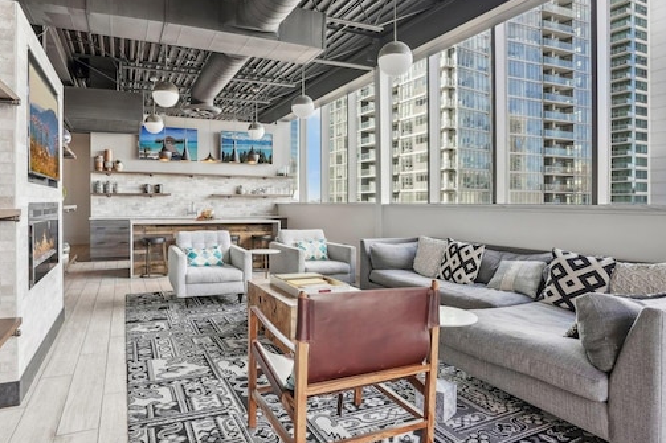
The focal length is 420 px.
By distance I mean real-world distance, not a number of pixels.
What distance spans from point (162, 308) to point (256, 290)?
1.98 meters

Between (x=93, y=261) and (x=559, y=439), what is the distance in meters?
8.17

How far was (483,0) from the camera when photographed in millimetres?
4410

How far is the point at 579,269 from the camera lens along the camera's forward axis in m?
3.25

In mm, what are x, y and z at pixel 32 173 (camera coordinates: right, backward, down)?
(-2076, -2802, -329)

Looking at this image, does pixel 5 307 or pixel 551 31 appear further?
pixel 551 31

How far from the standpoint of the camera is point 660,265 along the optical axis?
2.88 m

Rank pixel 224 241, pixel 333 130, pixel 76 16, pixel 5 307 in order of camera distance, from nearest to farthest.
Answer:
1. pixel 5 307
2. pixel 76 16
3. pixel 224 241
4. pixel 333 130

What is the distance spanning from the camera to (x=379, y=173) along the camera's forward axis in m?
6.31

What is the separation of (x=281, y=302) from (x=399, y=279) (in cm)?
199

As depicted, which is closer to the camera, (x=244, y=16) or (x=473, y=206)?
(x=244, y=16)

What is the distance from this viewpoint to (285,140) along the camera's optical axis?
9886 mm

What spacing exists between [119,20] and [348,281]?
3.66m

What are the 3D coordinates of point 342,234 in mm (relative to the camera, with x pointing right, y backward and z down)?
(145, -7416, 227)

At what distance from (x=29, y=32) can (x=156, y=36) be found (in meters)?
1.46

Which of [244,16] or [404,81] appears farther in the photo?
[404,81]

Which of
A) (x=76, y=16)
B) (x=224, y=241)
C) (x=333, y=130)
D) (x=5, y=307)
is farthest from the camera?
(x=333, y=130)

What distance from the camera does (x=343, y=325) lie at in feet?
5.40

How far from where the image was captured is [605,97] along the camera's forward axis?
3.82m

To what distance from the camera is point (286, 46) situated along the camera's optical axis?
4450 mm

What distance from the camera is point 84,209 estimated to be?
10.1m

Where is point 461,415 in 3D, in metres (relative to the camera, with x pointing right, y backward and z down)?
(0.73, -2.50, 1.11)

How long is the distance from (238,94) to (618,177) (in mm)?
7108
